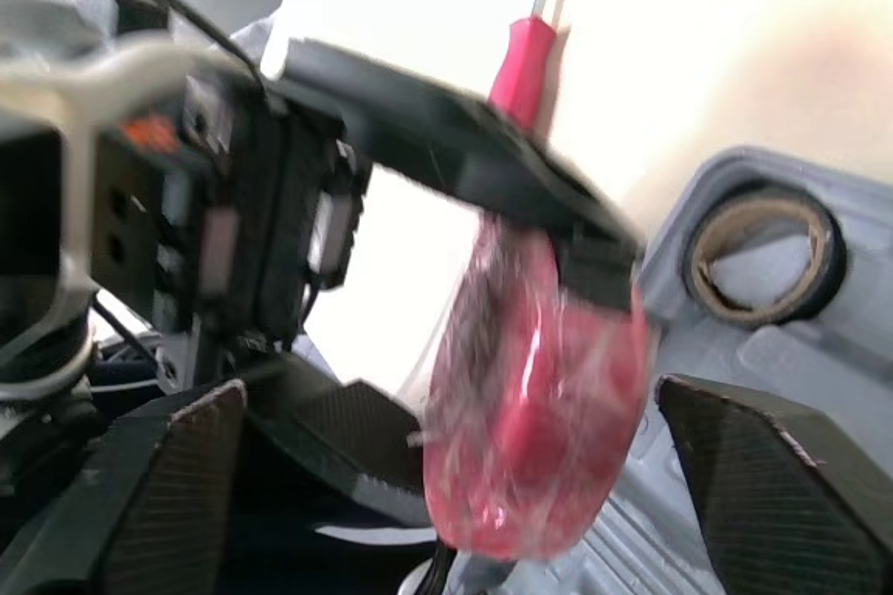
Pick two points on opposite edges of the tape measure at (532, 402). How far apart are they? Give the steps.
Actual size ≈ 4.3 cm
Endpoints: (482, 554), (569, 294)
Apparent size = √((569 − 482)² + (554 − 294)²) = 274 px
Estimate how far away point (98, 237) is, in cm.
13.4
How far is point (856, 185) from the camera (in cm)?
15.9
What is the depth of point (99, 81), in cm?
12.0
